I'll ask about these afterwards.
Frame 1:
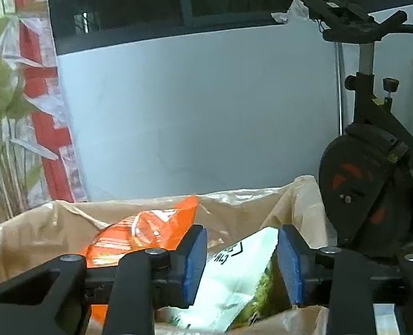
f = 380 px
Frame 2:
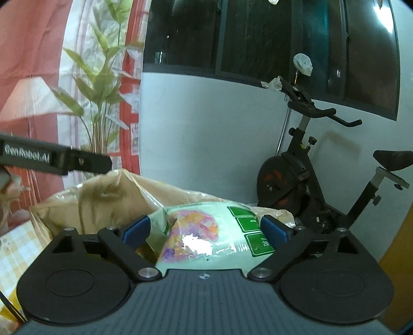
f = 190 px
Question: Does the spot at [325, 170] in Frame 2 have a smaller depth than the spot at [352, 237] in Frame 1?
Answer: yes

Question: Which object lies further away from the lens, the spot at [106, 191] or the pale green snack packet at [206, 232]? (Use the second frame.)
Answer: spot at [106, 191]

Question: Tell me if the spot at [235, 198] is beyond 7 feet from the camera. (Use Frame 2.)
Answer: no

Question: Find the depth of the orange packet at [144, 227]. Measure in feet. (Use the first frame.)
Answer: 1

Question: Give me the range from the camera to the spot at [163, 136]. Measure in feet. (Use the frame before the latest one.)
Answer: 4

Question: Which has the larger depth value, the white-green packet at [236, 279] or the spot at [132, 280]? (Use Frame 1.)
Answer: white-green packet at [236, 279]

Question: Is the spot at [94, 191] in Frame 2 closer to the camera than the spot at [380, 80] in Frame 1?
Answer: yes

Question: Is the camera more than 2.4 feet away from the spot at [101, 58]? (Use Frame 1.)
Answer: yes

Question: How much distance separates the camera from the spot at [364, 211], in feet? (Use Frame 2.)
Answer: 3

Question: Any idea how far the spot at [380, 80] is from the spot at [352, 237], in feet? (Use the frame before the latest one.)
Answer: 2

